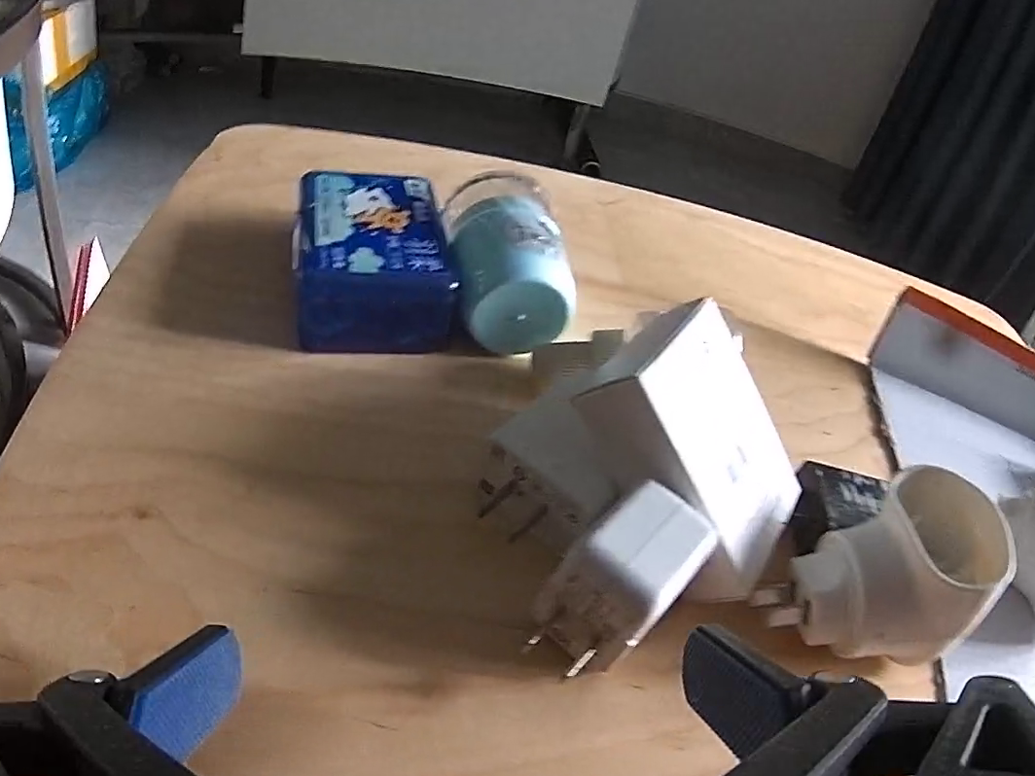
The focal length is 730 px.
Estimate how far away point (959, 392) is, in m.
0.322
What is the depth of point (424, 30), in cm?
96.2
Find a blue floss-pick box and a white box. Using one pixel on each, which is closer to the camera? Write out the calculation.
Blue floss-pick box: at (373, 262), depth ≈ 24.7 cm
White box: at (675, 411), depth ≈ 18.9 cm
Comparison: 18.9 < 24.7
Closer: white box
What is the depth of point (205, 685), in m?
0.120
